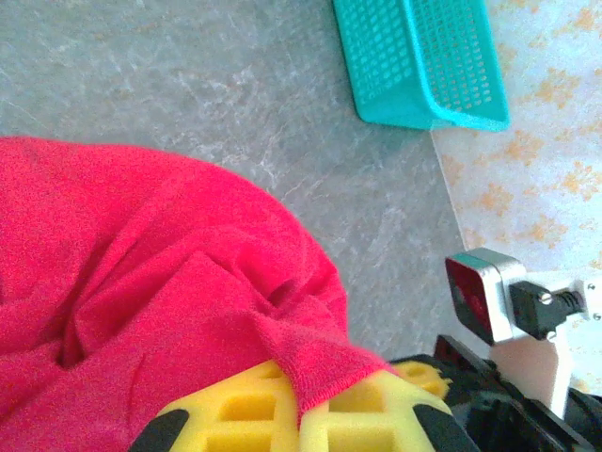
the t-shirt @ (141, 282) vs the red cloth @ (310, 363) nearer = The red cloth
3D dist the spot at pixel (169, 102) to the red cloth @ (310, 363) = 260 mm
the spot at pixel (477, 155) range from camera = 630 mm
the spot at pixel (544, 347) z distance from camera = 175 mm
